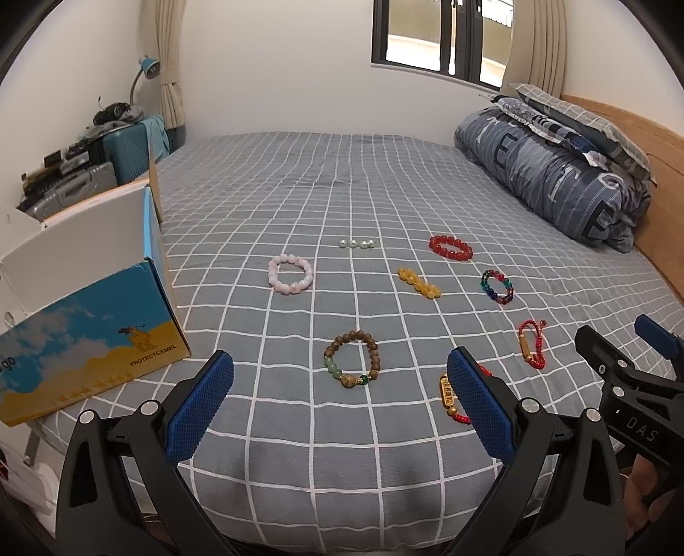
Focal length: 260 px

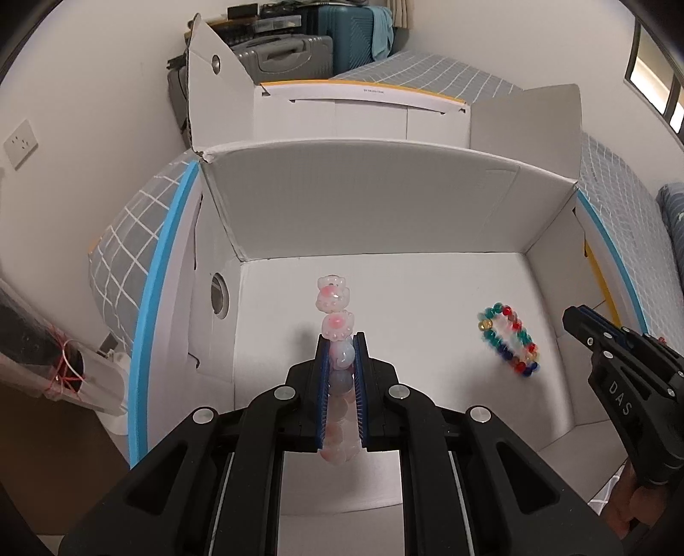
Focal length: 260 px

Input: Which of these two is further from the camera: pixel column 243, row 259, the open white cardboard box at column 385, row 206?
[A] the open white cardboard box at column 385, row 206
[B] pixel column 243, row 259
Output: B
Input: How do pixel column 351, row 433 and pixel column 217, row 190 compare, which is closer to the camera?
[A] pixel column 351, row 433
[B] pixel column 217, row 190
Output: A
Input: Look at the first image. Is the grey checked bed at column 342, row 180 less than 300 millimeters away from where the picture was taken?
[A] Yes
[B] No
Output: B
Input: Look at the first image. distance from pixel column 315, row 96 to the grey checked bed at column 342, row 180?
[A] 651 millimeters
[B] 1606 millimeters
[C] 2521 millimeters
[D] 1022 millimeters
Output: A
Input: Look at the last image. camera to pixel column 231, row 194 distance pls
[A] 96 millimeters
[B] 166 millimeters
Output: B
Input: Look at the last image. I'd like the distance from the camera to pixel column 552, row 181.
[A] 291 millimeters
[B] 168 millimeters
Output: B
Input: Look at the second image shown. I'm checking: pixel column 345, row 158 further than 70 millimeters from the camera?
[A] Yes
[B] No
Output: A
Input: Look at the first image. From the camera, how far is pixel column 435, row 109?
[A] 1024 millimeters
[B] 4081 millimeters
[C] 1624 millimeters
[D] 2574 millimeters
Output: A
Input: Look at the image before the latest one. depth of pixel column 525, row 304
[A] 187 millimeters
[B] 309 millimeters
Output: B
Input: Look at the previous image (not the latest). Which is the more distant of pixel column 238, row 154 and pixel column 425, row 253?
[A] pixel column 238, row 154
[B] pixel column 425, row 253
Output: A
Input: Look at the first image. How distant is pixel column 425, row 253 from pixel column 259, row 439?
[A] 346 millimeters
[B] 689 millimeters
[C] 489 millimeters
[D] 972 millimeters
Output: A
